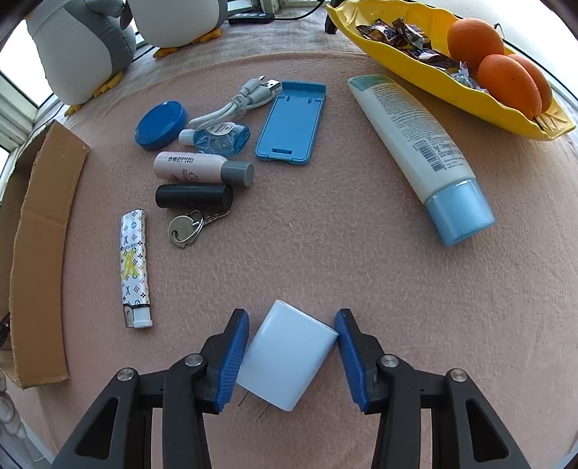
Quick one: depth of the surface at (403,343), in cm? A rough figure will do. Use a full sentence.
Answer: Measured from the camera, the surface at (403,343) is 11 centimetres away.
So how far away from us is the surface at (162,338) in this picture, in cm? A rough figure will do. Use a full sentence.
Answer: The z-distance from the camera to the surface at (162,338) is 13 centimetres.
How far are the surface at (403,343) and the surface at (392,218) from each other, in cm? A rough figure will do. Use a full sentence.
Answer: Between the surface at (403,343) and the surface at (392,218), the distance is 7 centimetres.
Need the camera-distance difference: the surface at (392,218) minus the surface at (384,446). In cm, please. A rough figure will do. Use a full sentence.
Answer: Relative to the camera, the surface at (392,218) is deeper than the surface at (384,446) by 10 centimetres.
